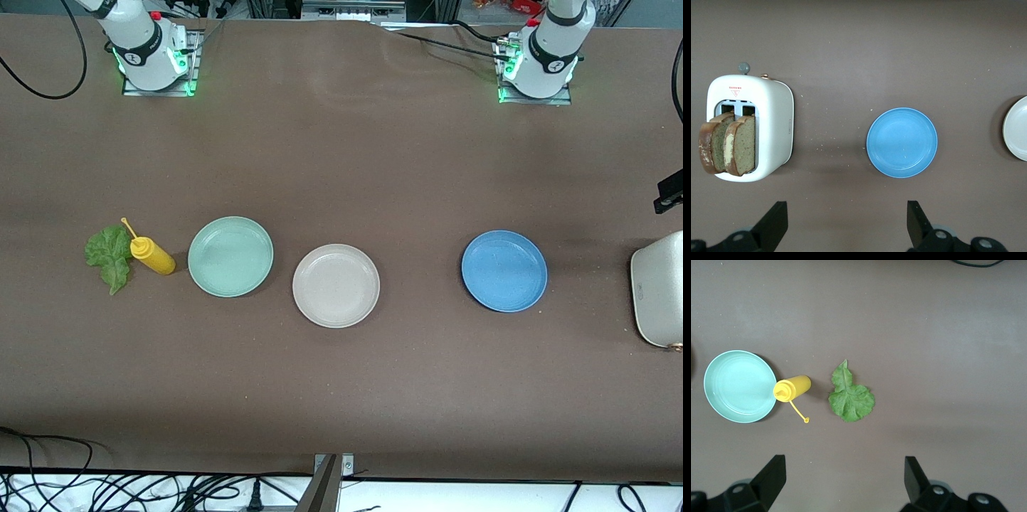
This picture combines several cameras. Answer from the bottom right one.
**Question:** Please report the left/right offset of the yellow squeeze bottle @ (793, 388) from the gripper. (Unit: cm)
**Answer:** 12.7 centimetres to the left to line up with the yellow squeeze bottle @ (793, 388).

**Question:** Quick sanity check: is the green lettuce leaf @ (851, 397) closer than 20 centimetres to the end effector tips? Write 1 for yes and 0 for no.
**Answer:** 0

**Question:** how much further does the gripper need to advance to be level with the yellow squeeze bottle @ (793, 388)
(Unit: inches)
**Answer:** That'd be 10.6 inches.

